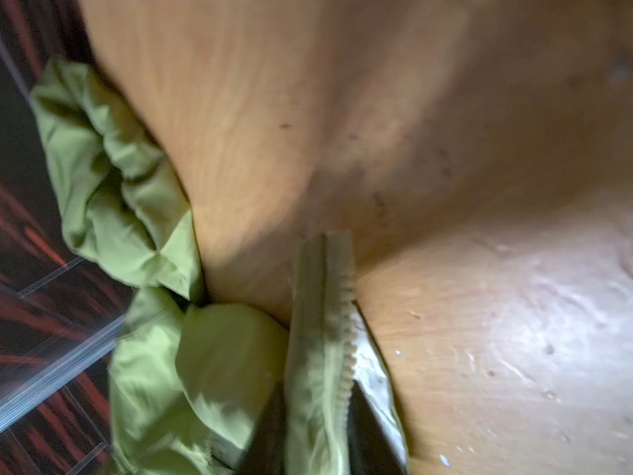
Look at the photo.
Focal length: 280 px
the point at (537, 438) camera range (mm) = 100
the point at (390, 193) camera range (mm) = 88
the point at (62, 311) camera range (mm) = 476
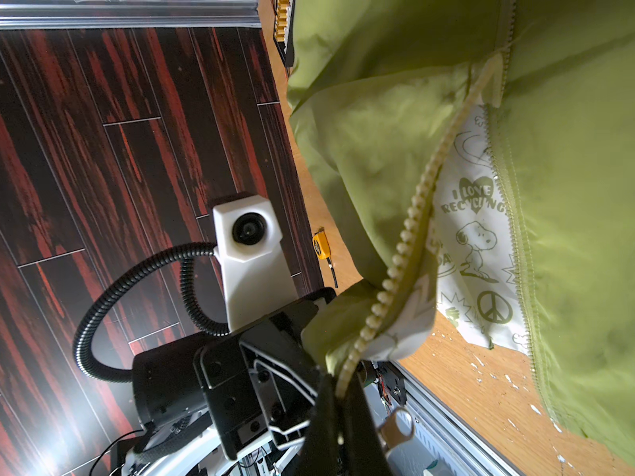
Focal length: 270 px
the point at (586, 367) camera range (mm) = 172
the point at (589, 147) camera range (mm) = 149
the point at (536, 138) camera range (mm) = 173
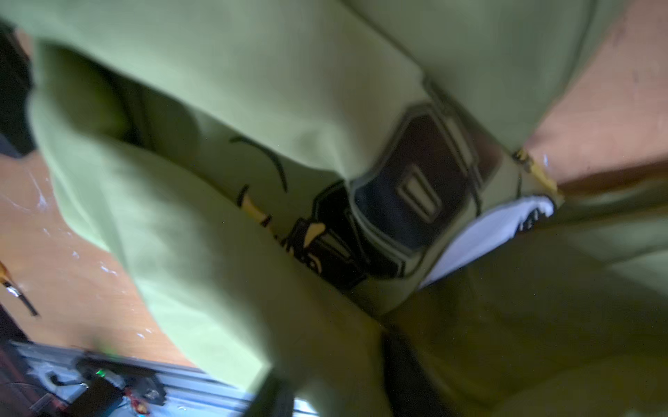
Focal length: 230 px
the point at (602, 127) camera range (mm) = 126
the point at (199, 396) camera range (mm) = 356
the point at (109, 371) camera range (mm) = 391
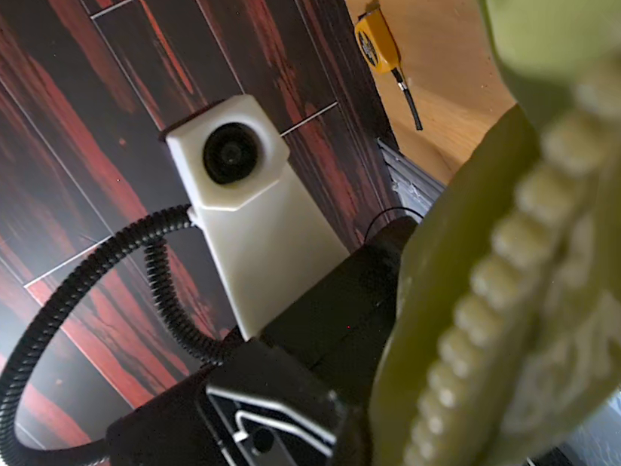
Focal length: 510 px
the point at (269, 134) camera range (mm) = 180
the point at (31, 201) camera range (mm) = 649
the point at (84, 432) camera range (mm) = 809
